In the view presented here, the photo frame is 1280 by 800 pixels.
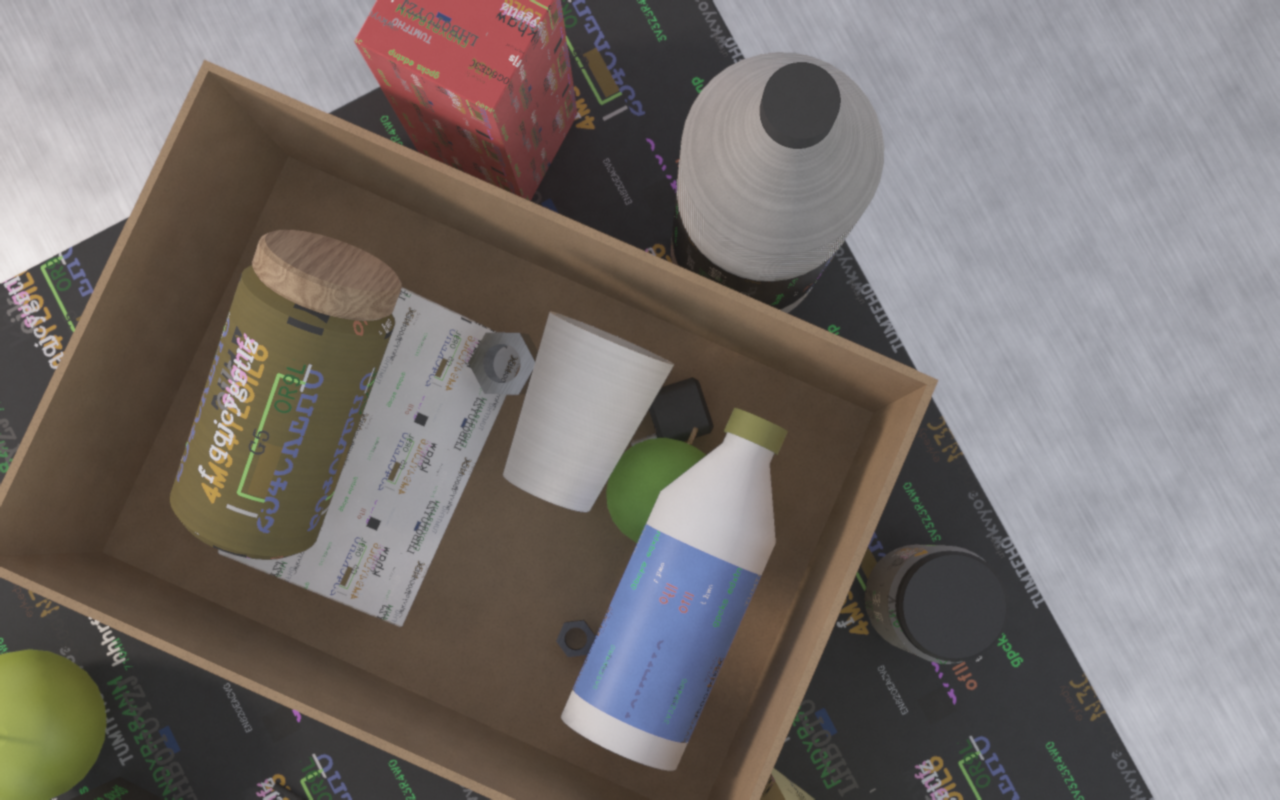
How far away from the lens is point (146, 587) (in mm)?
829

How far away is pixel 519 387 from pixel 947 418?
1.003 m

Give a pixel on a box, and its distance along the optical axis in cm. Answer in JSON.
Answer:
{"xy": [476, 82], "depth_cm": 69.7}

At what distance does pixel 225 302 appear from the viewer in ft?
2.927

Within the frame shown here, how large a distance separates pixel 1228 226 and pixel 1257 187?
0.056m

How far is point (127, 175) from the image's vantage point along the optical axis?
1.740 metres

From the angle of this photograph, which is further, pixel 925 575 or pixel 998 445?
pixel 998 445

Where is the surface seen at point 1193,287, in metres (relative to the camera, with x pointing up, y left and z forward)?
(0.126, -0.621, 1.728)

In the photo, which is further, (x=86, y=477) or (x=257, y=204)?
(x=257, y=204)

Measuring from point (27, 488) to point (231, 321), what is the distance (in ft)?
0.446

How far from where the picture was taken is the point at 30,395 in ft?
2.922

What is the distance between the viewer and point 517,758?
0.810m

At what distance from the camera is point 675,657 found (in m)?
0.756

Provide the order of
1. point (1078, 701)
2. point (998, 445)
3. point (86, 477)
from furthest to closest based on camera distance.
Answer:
point (998, 445) > point (1078, 701) > point (86, 477)

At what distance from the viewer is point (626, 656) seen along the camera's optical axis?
75.9 centimetres

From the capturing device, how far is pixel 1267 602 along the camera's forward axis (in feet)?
5.569

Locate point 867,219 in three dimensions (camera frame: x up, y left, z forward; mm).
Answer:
(203, -256, 1735)

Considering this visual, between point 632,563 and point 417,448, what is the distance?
132mm
